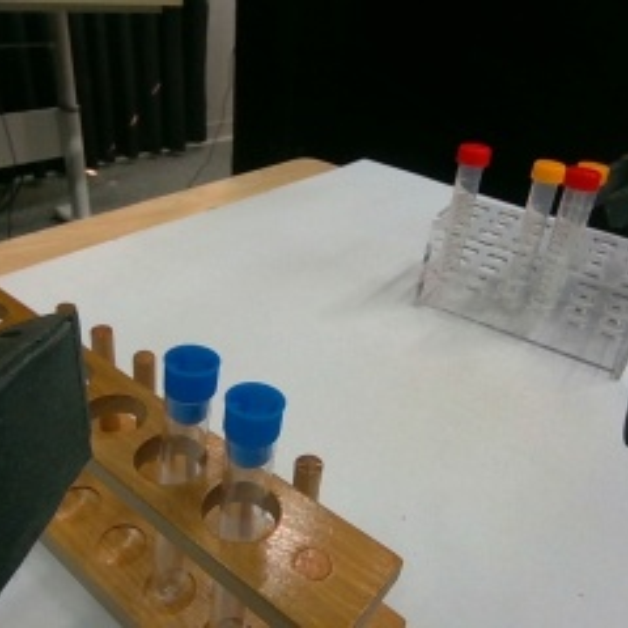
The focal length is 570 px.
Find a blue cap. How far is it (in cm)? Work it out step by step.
Position in the image: (255, 399)
Endpoints: (255, 383), (255, 464)
Apparent span = 464 - 383 = 81 px
Actual span ≈ 2.2 cm
Depth = focal length × actual span / apparent span = 570 × 2.2 / 81 = 15.5 cm
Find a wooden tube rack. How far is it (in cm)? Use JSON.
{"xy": [310, 576], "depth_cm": 15.0}
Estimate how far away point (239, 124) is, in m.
1.630
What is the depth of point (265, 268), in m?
0.483
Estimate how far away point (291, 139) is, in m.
1.668
